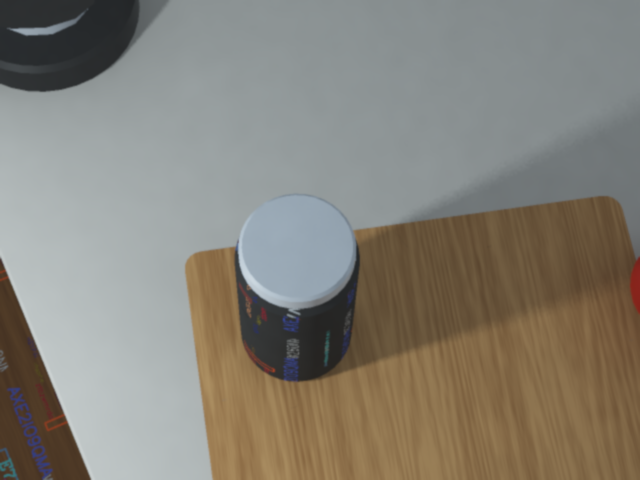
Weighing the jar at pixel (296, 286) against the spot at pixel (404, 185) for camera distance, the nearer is the jar at pixel (296, 286).
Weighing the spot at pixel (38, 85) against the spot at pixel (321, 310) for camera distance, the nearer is the spot at pixel (321, 310).
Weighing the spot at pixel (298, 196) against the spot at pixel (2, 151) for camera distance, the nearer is the spot at pixel (298, 196).
